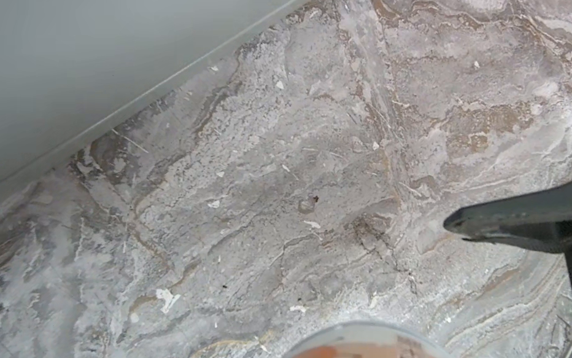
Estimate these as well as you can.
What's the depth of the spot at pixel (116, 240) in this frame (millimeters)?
Around 266 mm
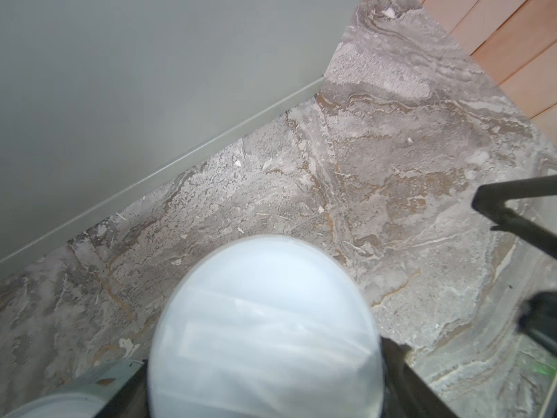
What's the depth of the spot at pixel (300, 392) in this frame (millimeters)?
Around 72 mm
